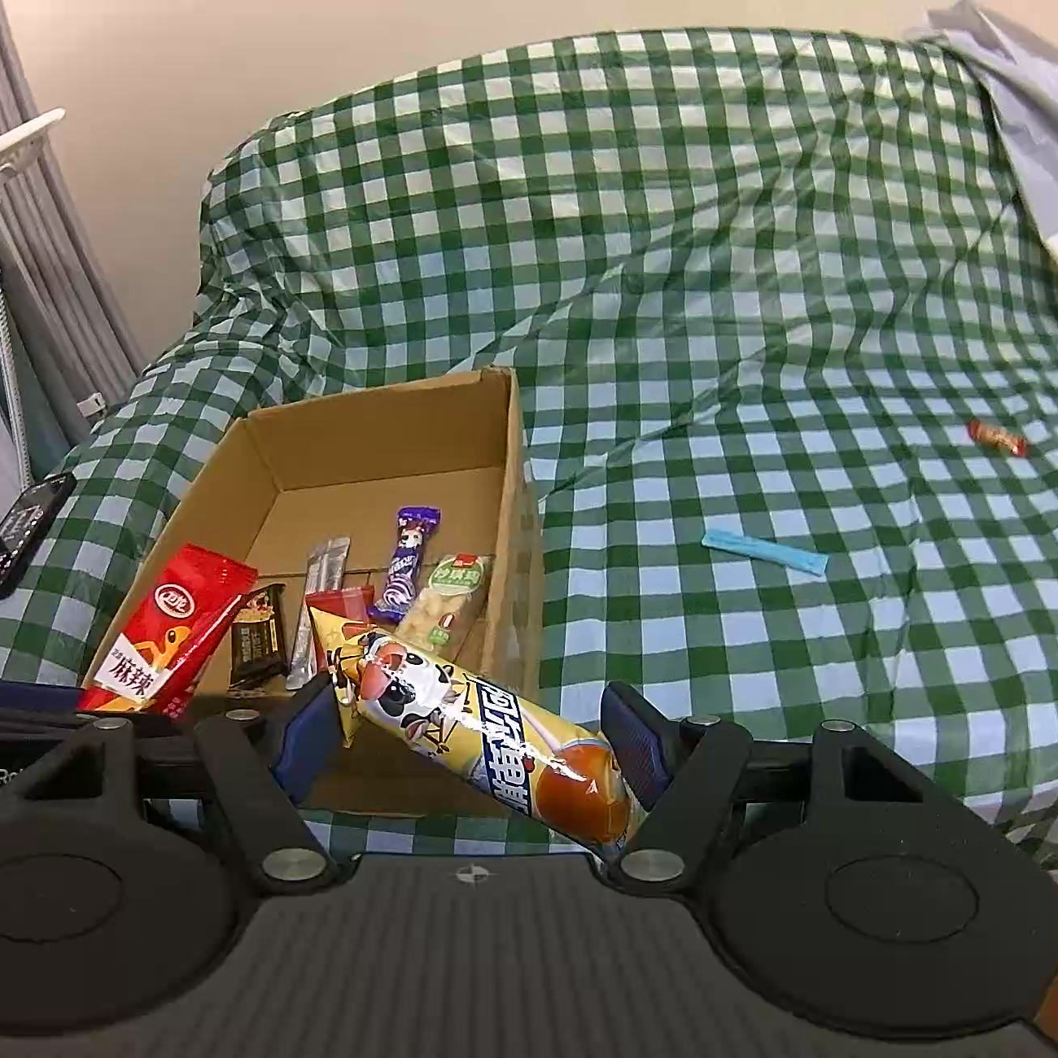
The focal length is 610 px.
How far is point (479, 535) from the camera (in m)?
0.512
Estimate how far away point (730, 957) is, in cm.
4.2
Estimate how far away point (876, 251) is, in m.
0.576
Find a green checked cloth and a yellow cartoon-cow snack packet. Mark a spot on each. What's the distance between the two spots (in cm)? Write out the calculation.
Green checked cloth: pixel (754, 269), depth ~ 61.8 cm
Yellow cartoon-cow snack packet: pixel (550, 769), depth ~ 12.0 cm
Offset across the image ~ 48.7 cm
Depth offset = 61.8 - 12.0 = 49.8 cm
Total distance = sqrt(offset across the image**2 + depth offset**2) = sqrt(48.7**2 + 49.8**2) = 69.7 cm
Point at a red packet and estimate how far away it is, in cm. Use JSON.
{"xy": [152, 666], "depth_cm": 21.0}
